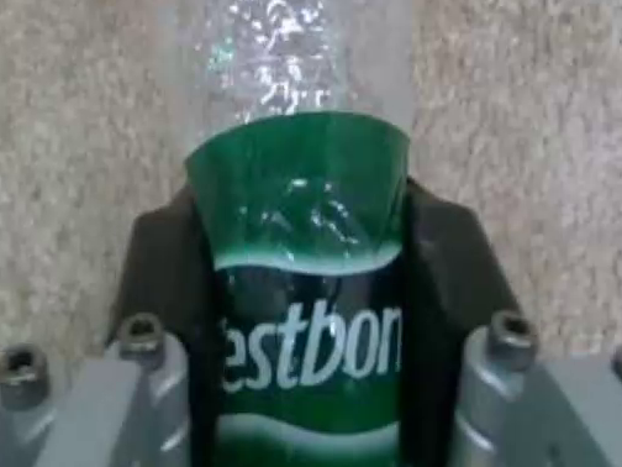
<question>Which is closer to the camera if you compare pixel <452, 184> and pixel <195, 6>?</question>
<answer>pixel <195, 6></answer>
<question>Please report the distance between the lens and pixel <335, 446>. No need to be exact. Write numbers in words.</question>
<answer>four inches</answer>
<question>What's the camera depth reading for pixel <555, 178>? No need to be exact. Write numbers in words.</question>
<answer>six inches</answer>
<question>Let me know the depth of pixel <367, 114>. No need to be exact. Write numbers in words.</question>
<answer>four inches</answer>
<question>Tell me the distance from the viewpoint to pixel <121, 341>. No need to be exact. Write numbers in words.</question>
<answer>three inches</answer>
